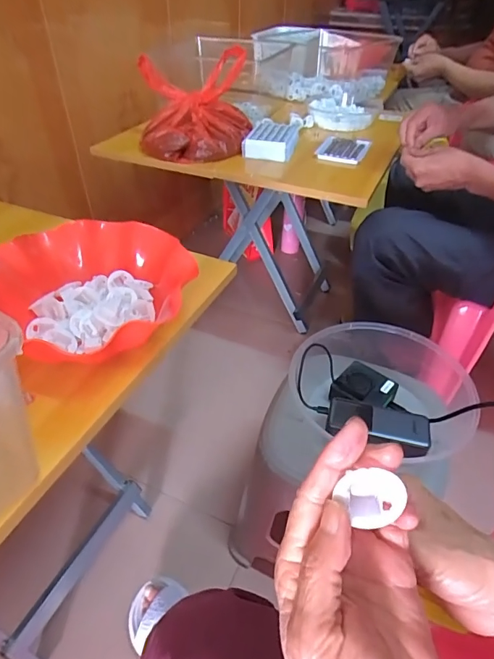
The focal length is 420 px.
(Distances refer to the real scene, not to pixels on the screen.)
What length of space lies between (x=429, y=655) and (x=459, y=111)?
36.64 inches

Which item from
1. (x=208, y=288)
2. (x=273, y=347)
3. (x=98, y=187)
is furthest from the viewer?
(x=98, y=187)

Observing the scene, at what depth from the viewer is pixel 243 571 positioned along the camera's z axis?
0.752m

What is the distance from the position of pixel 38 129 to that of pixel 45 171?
0.093 m

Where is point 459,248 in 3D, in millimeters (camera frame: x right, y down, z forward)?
(360, -138, 717)

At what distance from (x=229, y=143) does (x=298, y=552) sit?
0.829 meters

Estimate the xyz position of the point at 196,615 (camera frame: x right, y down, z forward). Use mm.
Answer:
(-31, 177, 263)

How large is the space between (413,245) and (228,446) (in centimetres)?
60.5

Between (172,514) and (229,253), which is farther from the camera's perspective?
(229,253)

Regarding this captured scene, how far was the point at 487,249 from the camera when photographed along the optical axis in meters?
0.697

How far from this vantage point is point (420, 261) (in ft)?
2.414

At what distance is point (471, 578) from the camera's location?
0.741ft

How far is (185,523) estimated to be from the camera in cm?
79.9

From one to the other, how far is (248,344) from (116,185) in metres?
0.719

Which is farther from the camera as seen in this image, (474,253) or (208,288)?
(474,253)

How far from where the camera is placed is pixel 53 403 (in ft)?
1.291

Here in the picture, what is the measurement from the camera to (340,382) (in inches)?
24.80

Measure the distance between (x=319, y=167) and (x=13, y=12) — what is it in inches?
25.80

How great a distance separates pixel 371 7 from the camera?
231.2 cm

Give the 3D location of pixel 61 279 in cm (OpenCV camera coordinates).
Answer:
(-21.5, -5.7, 49.0)

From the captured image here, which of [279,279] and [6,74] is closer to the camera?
[6,74]

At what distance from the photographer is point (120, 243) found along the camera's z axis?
1.774 ft

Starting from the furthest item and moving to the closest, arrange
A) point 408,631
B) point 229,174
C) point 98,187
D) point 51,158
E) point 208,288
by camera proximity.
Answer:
point 98,187 → point 51,158 → point 229,174 → point 208,288 → point 408,631
